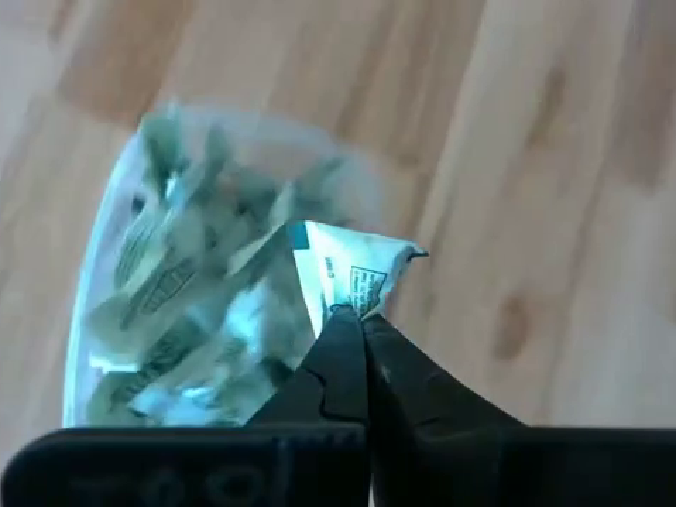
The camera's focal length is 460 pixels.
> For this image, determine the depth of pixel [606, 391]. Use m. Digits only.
0.250
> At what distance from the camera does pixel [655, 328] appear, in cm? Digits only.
26.2
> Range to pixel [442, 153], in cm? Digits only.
23.2
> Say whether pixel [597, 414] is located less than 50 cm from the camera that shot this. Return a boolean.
True
